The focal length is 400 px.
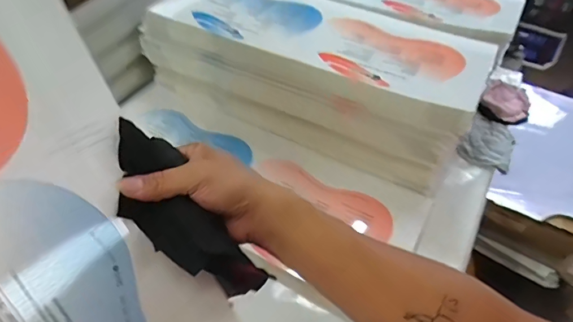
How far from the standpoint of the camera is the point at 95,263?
0.965 ft

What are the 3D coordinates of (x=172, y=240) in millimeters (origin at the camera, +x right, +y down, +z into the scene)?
(-86, 60, 304)

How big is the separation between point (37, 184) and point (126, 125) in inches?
3.02

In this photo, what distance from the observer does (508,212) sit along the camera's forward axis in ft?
4.373

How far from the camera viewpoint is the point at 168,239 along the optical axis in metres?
0.305

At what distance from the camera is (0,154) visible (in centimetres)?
26.5

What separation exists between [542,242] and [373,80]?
40.38 inches

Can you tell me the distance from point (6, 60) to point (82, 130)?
65 millimetres

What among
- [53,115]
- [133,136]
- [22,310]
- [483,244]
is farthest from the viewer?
[483,244]

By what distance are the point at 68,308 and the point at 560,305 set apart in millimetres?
1623

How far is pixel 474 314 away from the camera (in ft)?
1.000

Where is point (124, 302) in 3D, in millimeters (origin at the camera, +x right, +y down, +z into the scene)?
(-122, 107, 303)

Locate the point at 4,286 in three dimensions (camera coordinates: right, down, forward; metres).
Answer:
(-0.179, 0.079, 0.255)

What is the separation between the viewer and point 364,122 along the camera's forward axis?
2.450 ft

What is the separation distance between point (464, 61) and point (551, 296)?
1.085 meters

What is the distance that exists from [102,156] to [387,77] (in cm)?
55.8

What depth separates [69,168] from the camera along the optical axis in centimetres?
29.0

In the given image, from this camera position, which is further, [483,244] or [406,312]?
[483,244]

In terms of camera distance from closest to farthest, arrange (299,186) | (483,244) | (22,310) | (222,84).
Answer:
(22,310) → (299,186) → (222,84) → (483,244)

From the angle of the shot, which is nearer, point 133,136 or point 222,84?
point 133,136

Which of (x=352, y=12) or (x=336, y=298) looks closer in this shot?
(x=336, y=298)

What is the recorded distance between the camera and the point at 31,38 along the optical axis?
284 millimetres

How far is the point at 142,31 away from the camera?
926 millimetres
